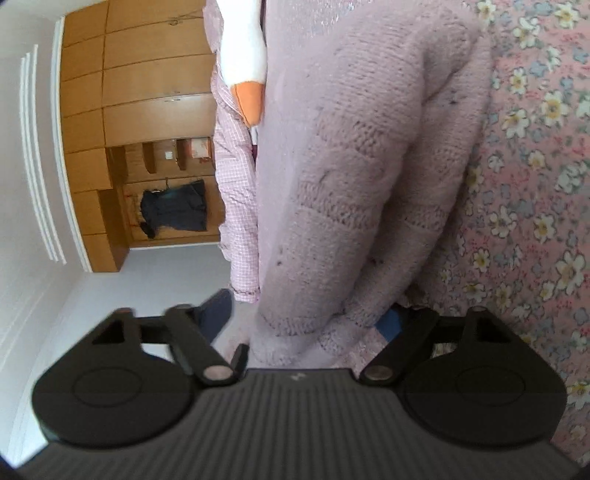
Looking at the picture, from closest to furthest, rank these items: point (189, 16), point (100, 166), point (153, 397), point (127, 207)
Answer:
point (153, 397)
point (189, 16)
point (100, 166)
point (127, 207)

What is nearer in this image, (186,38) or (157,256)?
(186,38)

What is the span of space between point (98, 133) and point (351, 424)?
122.66 inches

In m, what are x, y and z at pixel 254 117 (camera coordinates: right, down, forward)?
(-0.110, -0.267, 0.603)

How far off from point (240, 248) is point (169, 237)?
3.104m

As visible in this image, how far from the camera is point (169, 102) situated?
2228 millimetres

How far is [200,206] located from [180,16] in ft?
7.295

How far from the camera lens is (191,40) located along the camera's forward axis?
2.005m

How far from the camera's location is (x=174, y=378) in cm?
5.1

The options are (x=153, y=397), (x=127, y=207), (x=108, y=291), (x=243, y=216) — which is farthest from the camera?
(x=127, y=207)

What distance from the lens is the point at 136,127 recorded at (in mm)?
2231

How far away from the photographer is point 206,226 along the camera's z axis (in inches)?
132.87

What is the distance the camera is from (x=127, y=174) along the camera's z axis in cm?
291.2

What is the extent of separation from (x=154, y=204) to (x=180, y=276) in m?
0.979

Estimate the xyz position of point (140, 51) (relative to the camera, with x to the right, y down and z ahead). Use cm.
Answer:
(-154.8, -172.4, 188.4)

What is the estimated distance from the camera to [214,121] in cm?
244.7

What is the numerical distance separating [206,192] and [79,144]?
1.758 metres

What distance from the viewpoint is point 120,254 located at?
3125 mm

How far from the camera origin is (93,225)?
8.487 feet

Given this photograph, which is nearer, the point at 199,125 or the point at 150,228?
the point at 199,125

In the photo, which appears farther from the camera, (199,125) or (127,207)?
(127,207)

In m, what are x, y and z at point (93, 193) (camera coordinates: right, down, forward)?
(-2.327, -0.417, 2.414)

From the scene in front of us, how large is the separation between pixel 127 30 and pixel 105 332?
3057mm
